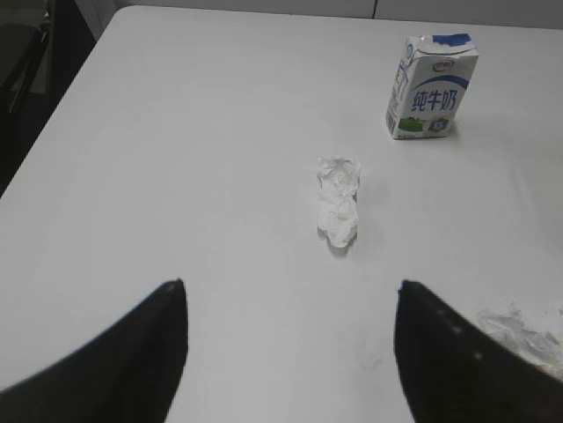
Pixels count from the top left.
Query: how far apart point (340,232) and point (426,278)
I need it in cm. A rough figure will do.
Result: The distance is about 8 centimeters.
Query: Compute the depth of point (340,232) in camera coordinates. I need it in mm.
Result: Point (340,232) sits about 374 millimeters away.
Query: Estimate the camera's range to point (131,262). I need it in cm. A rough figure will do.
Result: I'd estimate 37 centimeters.
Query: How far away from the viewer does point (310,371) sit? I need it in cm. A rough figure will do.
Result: About 32 centimeters.
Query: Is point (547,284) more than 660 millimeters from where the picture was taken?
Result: no
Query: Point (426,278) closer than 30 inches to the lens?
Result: yes
